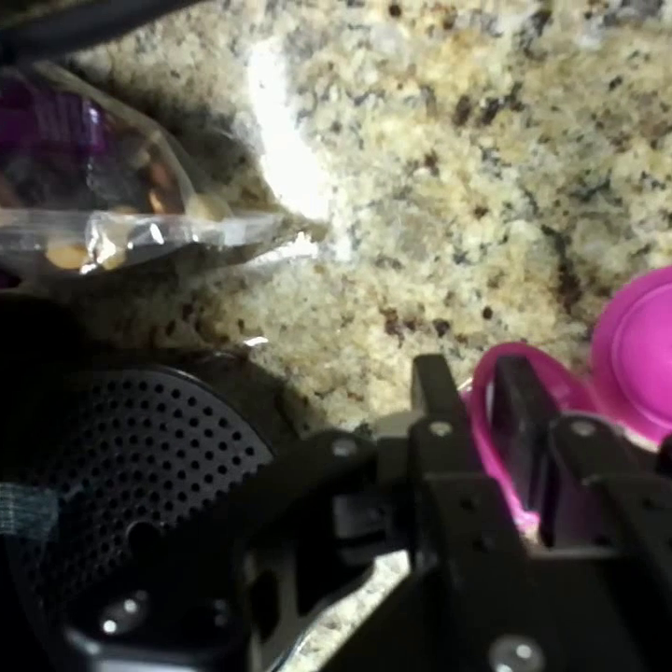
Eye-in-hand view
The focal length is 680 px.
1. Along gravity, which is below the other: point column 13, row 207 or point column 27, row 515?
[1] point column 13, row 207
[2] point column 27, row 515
2
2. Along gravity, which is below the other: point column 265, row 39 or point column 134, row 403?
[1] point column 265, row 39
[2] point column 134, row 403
1
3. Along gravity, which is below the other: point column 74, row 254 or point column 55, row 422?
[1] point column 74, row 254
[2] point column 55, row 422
2
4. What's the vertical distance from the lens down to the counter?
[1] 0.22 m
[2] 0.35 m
1
